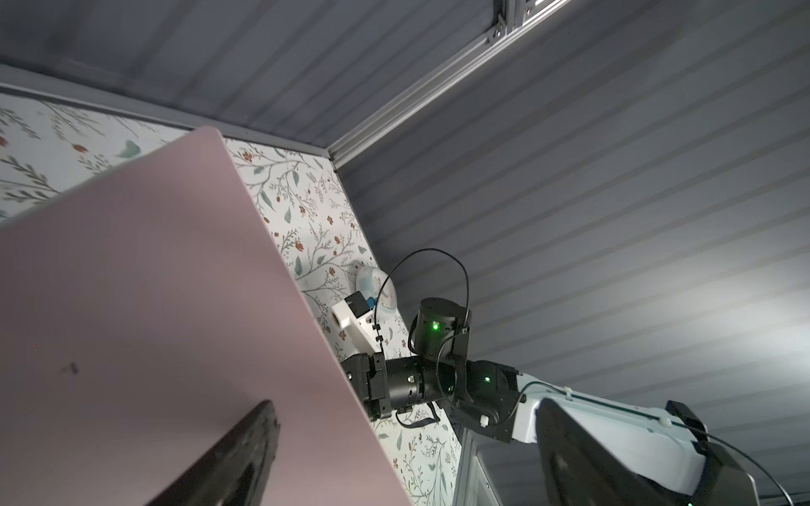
Robot, how far forward along the gripper's pointing direction is the pale pink folder from your fingertips?
Answer: approx. 15 millimetres
Give the lateral move that would center the gripper on the pale pink folder.
Answer: left 80 millimetres
on the wrist cam picture how far up or down is the pale pink folder from where the fingers aim
Answer: up 37 millimetres
